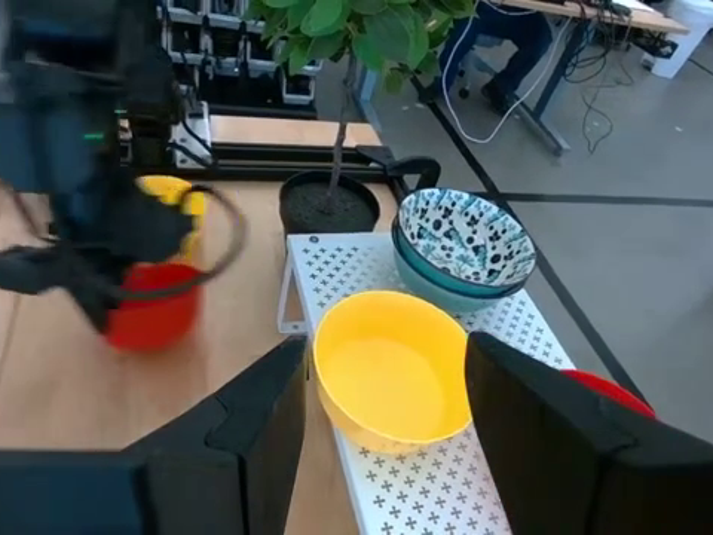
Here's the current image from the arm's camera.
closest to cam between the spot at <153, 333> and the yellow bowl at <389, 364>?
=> yellow bowl at <389, 364>
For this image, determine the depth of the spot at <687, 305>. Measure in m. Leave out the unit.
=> 2.12
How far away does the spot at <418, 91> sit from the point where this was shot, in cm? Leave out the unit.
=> 314
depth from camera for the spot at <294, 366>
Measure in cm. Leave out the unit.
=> 9
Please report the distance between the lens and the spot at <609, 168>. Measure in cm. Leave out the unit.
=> 291
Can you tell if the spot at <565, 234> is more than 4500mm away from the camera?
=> No
